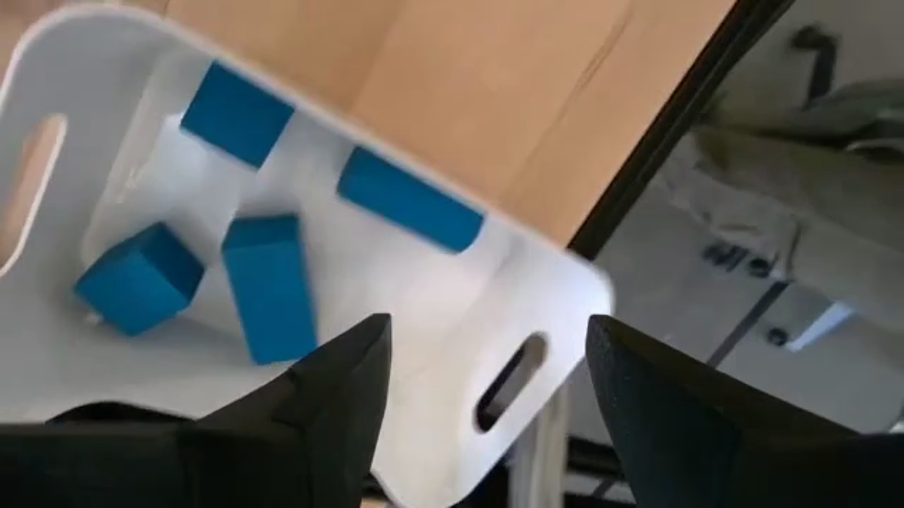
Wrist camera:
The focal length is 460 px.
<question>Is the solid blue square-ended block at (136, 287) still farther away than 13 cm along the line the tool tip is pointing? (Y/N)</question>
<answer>N</answer>
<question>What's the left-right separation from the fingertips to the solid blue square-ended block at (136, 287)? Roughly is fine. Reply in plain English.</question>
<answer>For the fingers to line up with the solid blue square-ended block at (136, 287), the hand should shift 14 cm to the left.</answer>
